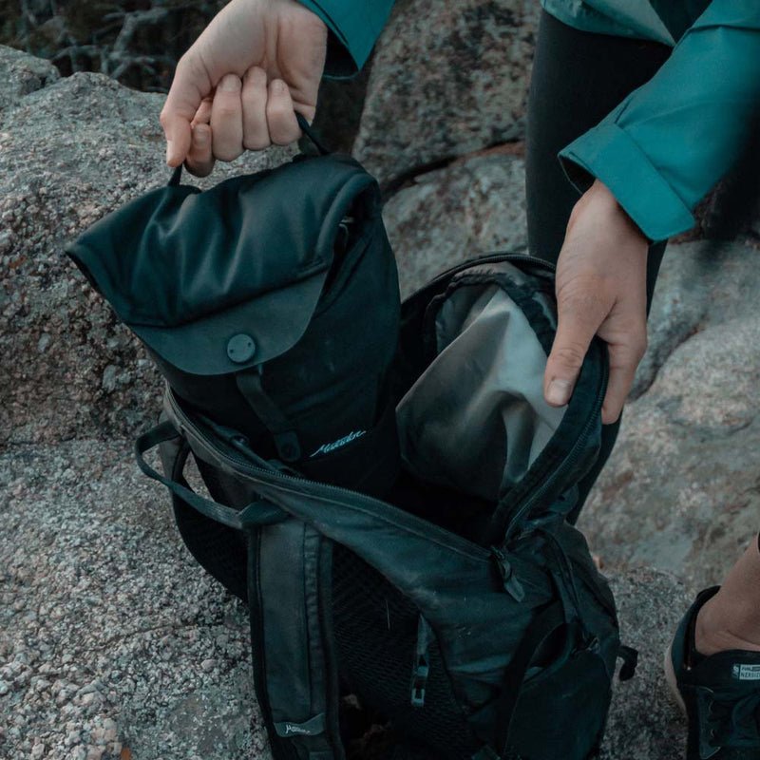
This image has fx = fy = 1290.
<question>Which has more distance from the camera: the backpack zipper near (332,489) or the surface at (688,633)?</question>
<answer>The surface at (688,633)</answer>
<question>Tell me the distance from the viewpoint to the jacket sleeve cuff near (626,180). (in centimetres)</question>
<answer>Approximately 119.3 cm</answer>
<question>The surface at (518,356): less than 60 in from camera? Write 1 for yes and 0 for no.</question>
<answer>1</answer>
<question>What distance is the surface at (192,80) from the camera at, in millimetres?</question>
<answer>Approximately 1237 mm</answer>
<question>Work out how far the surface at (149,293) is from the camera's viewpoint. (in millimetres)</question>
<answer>Approximately 1167 mm</answer>
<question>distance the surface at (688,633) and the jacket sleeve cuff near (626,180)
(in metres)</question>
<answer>Approximately 0.582 m</answer>
